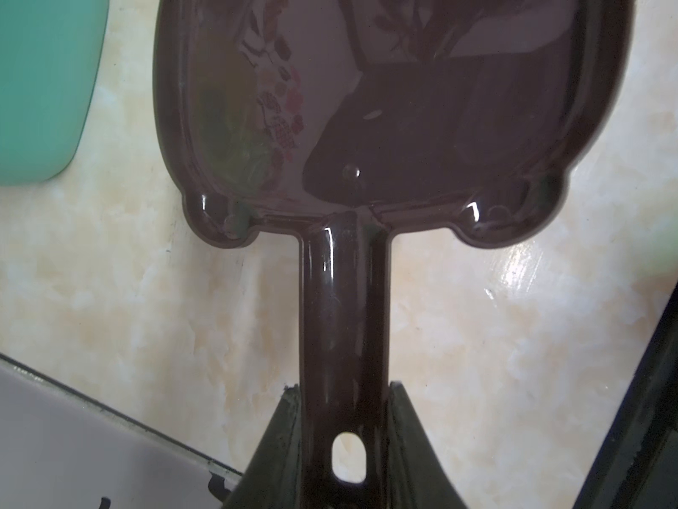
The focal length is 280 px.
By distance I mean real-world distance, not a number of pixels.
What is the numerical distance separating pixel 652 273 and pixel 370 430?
18.4 cm

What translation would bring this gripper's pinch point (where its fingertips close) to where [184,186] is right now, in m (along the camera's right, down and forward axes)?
(-0.050, -0.068, -0.003)

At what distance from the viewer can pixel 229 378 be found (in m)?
0.22

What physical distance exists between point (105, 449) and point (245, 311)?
0.746ft

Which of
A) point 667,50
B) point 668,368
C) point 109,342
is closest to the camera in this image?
point 667,50

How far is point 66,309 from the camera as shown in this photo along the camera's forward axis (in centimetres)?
24.1

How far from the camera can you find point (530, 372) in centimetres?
17.4

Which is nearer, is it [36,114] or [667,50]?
[667,50]

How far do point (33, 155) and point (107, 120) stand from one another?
50mm

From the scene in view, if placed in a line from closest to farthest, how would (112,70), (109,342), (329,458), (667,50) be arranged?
(329,458)
(667,50)
(112,70)
(109,342)

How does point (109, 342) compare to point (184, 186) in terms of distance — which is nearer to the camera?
point (184, 186)

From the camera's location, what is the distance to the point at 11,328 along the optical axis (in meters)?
0.26

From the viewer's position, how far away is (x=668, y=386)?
0.16 metres

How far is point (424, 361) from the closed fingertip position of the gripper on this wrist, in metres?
0.11

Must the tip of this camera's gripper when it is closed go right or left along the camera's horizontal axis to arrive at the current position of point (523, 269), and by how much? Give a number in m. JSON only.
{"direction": "right", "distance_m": 0.109}

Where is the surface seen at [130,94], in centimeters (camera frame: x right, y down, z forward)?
(-15.1, -10.8, 20.1)

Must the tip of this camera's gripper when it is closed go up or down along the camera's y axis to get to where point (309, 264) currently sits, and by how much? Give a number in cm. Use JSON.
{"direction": "up", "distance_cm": 4.5}

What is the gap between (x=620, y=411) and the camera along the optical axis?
6.61 inches

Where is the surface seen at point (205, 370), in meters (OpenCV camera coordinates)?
(-0.102, 0.083, 0.221)

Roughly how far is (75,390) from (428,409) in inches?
11.70

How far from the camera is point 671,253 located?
152 mm

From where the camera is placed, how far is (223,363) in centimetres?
21.7

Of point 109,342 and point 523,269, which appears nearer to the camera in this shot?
point 523,269

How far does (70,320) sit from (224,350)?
0.475 ft

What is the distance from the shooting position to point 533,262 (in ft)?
0.54

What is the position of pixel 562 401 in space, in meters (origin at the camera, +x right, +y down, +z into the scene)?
(0.134, 0.082, 0.173)
